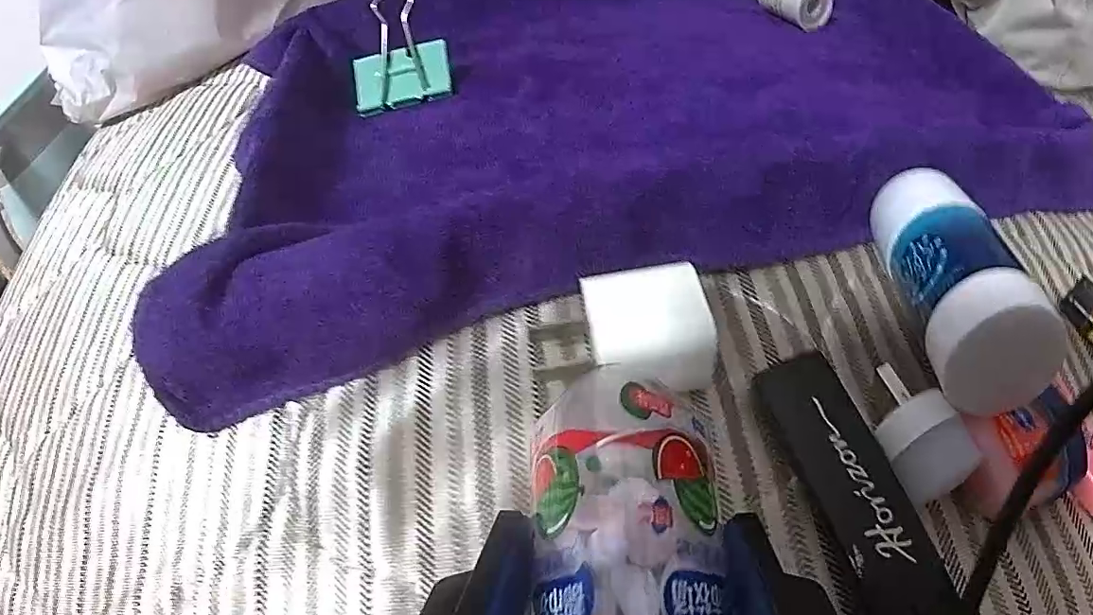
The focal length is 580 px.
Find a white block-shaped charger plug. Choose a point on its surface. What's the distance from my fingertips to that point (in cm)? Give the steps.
Where the fingertips would meet: at (626, 529), depth ≈ 13.1 cm
White block-shaped charger plug: at (651, 329), depth ≈ 13.1 cm
Ahead = object depth - fingertip depth = 13.1 - 13.1 = 0.0 cm
Right of the fingertips ≈ 0.6 cm
Down from the fingertips ≈ -4.6 cm
Distance = sqrt(ahead^2 + right^2 + down^2) = sqrt(0.0^2 + 0.6^2 + (-4.6)^2) = 4.6 cm
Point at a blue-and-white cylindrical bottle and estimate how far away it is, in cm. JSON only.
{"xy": [963, 282], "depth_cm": 11.9}
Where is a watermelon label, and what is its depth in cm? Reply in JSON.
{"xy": [627, 556], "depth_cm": 9.0}
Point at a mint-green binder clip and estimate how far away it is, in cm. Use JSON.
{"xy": [402, 74], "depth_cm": 21.0}
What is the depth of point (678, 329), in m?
0.131
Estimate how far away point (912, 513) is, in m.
0.120
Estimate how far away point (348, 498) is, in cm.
13.4
